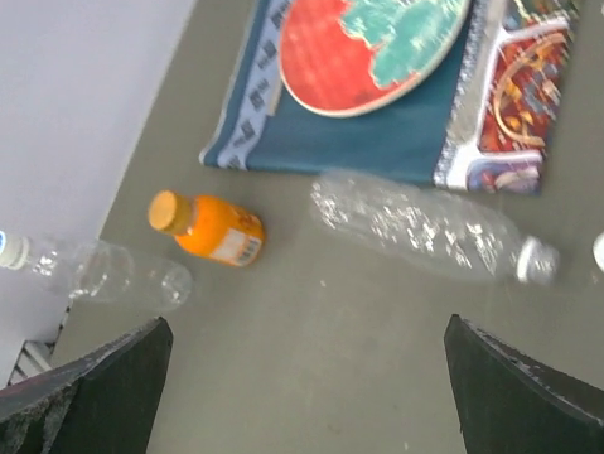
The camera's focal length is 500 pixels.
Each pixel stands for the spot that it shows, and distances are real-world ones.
> Kindly provide the distance between pixel 569,66 and pixel 452,164.
approximately 121 mm
> From where this photo was taken, how far away is pixel 82,174?
approximately 781 mm
> Need depth of pixel 600,92 from the camera.
approximately 386 mm
> Which one is deeper in the image, pixel 452,164 or pixel 30,208?
pixel 30,208
> Checking: how far is pixel 82,174 from pixel 449,423?
approximately 652 mm
